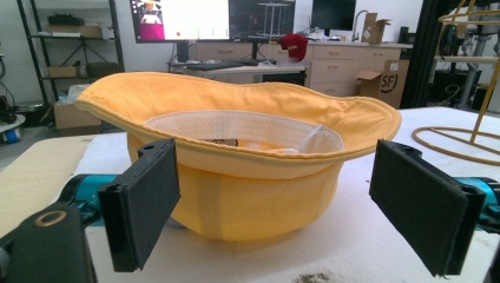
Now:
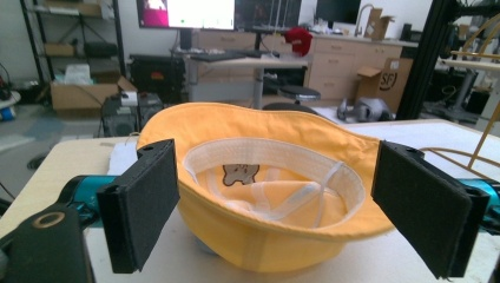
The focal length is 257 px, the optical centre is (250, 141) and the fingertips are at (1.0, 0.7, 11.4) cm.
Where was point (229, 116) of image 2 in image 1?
[201, 89]
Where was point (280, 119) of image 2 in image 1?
[257, 91]
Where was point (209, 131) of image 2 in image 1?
[178, 102]
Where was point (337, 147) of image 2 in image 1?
[318, 112]
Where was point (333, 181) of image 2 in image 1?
[314, 146]
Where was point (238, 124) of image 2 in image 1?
[212, 97]
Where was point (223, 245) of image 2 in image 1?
[183, 210]
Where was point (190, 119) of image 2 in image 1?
[155, 88]
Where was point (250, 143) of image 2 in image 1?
[225, 116]
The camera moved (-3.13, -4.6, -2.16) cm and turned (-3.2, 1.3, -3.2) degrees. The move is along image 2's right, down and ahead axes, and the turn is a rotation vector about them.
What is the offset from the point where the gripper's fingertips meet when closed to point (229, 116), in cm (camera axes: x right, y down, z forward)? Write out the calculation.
Same point in image 1: (201, 89)
Lens distortion: small
With the camera's turn undone = (201, 89) rotated by (3.2, -1.3, 3.2) degrees = (198, 71)
Parallax in y = 71 − 116 = -45 px
Pixels from centre = 71 − 141 = -70 px
Depth = (focal length × move down − pixels from centre × move ahead) / parallax = (257 × (-4.6) − (-70) × (-2.16)) / (-45) = (-1182.2 − 151.2) / (-45) = -1333.4 / (-45) = 29.6 cm
Right of the camera = (x − centre x) × depth / focal length = (229 − 250) × 29.6 / 257 = -2.4 cm
Down from the camera = (y − centre y) × depth / focal length = (116 − 141) × 29.6 / 257 = -2.9 cm
Offset = (right, down, depth) − fingertips = (-2.4, -2.9, 29.6) − (1.0, 0.7, 11.4) = (-3.4, -3.6, 18.2) cm
Is that point where the fingertips would close? no
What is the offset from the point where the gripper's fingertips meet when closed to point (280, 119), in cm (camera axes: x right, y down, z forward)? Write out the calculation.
Same point in image 1: (257, 91)
Lens distortion: small
With the camera's turn undone = (257, 91) rotated by (3.2, -1.3, 3.2) degrees = (254, 76)
Parallax in y = 76 − 119 = -43 px
Pixels from centre = 76 − 141 = -65 px
Depth = (focal length × move down − pixels from centre × move ahead) / parallax = (257 × (-4.6) − (-65) × (-2.16)) / (-43) = (-1182.2 − 140.4) / (-43) = -1322.6 / (-43) = 30.8 cm
Right of the camera = (x − centre x) × depth / focal length = (280 − 250) × 30.8 / 257 = 3.6 cm
Down from the camera = (y − centre y) × depth / focal length = (119 − 141) × 30.8 / 257 = -2.6 cm
Offset = (right, down, depth) − fingertips = (3.6, -2.6, 30.8) − (1.0, 0.7, 11.4) = (2.6, -3.3, 19.4) cm
Is that point where the fingertips would close? no
